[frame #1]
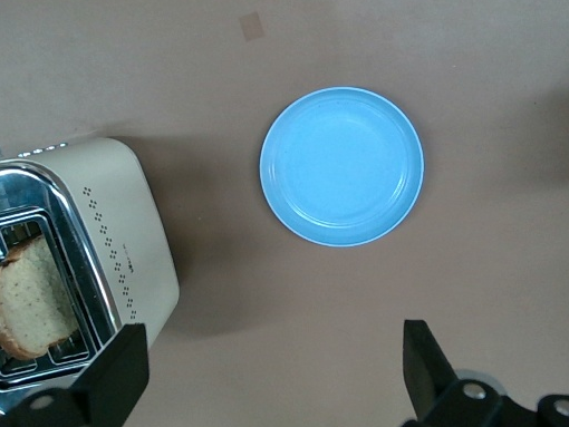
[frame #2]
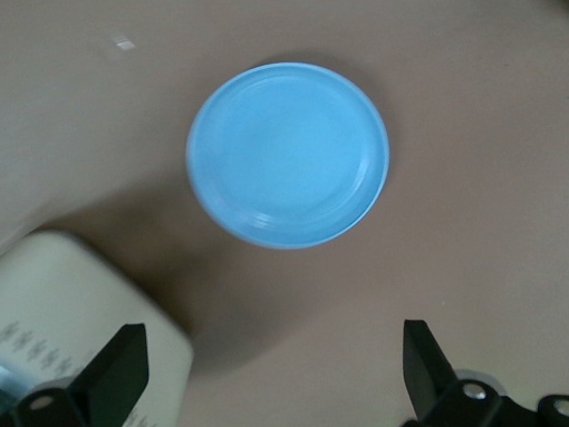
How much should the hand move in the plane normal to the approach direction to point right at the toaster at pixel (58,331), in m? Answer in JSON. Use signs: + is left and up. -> {"left_m": 0.209, "up_m": -0.102}
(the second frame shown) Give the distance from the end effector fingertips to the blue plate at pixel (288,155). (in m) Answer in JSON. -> {"value_m": 0.296}
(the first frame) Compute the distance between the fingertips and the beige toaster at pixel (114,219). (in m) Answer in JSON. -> {"value_m": 0.327}
